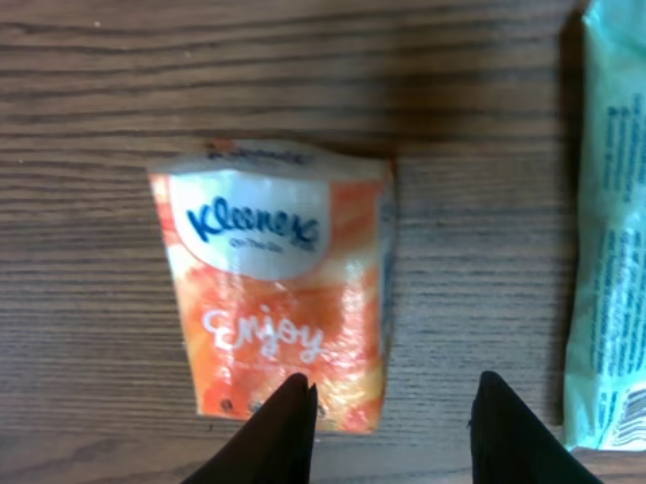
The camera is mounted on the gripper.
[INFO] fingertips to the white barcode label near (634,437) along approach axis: 0.6 in.
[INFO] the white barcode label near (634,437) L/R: Right.
